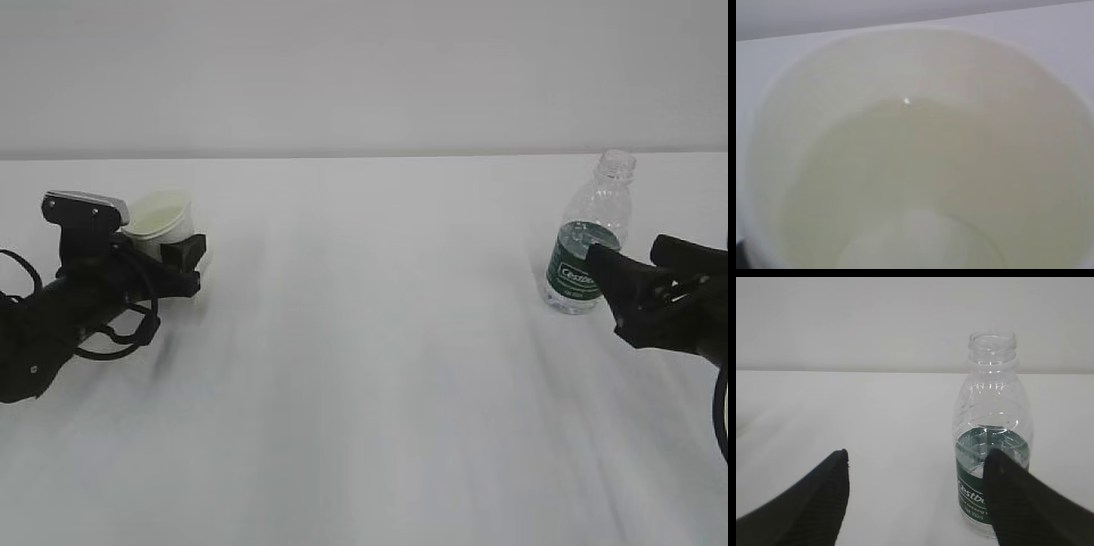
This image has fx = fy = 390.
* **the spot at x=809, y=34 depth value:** 12.1in
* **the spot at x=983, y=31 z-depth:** 12.6in
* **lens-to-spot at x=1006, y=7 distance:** 14.7in
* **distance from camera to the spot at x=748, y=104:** 9.0in
